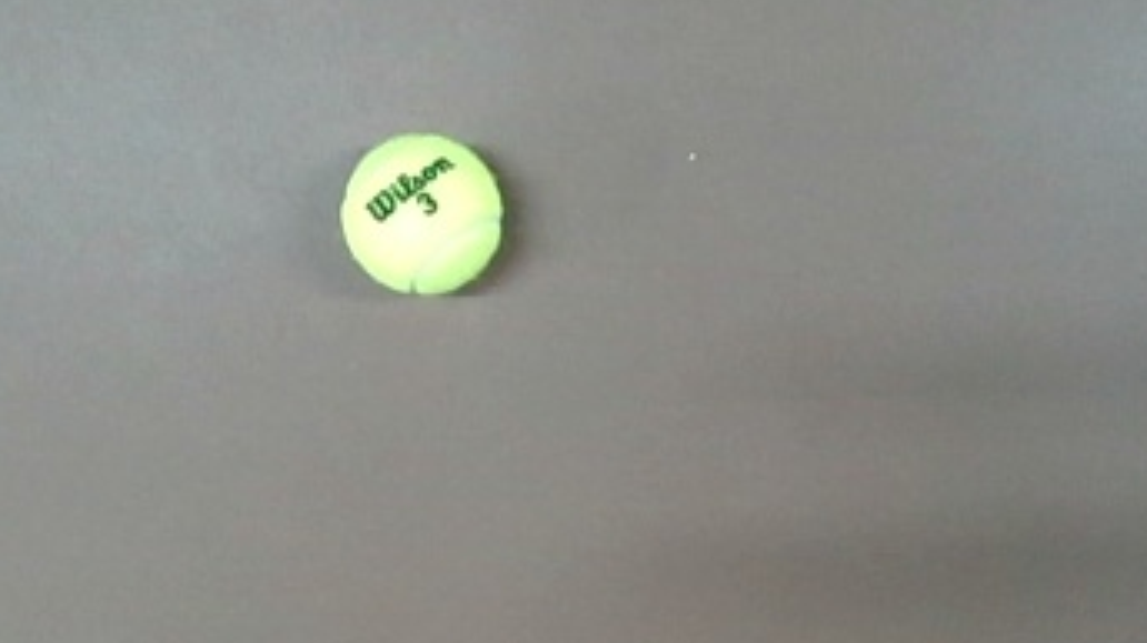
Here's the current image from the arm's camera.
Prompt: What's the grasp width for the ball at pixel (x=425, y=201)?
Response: 6.7cm

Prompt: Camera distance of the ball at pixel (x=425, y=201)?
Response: 53.3cm

